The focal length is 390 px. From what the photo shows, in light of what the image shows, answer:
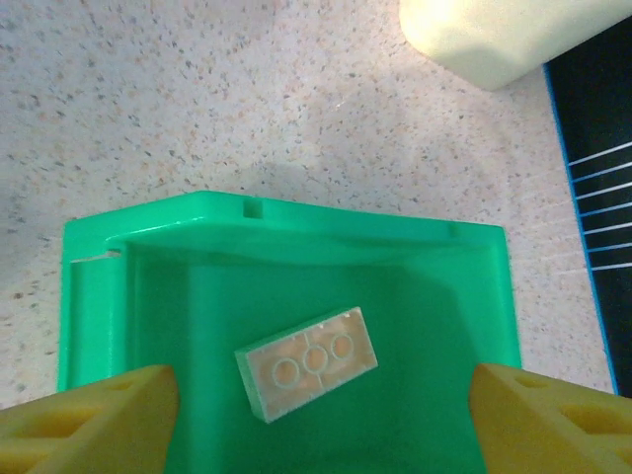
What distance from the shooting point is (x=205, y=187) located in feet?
0.655

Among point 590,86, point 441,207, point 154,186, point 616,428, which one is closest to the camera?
point 616,428

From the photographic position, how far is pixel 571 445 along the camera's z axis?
5.8 cm

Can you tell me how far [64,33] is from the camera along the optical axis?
7.13 inches

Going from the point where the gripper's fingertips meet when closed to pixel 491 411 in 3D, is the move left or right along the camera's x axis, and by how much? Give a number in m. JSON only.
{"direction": "right", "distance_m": 0.036}

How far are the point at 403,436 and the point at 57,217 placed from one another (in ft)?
0.669

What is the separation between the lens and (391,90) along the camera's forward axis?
10.98 inches

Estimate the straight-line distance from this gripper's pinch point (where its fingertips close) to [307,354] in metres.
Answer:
0.091

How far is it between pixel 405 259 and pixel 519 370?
0.124 meters

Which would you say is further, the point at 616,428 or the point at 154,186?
the point at 154,186

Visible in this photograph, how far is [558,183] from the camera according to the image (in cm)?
36.3

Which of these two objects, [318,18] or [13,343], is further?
[318,18]

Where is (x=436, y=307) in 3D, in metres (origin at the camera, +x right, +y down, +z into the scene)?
(0.062, 0.034, 0.199)

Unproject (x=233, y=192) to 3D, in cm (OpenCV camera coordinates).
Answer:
(-4.5, -2.6, 20.6)

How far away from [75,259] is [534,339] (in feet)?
1.028

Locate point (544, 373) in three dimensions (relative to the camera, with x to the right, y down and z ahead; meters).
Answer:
(0.177, 0.104, 0.299)

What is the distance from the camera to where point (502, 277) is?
0.174 metres

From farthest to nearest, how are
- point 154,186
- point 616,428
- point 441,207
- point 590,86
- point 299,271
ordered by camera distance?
point 590,86 > point 441,207 > point 299,271 > point 154,186 > point 616,428

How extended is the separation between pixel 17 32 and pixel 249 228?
0.495 feet

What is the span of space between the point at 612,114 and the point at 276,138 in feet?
1.161

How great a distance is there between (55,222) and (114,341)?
70 mm

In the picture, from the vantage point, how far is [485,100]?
33.3 cm

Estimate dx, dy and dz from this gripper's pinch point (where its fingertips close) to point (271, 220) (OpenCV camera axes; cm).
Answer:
(-1.6, -4.1, 3.3)

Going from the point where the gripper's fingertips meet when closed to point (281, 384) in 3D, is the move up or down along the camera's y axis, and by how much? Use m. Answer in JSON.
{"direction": "down", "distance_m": 0.030}

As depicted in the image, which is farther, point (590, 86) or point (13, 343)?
point (590, 86)

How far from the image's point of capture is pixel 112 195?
17.7 centimetres

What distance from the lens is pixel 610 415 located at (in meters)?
0.069
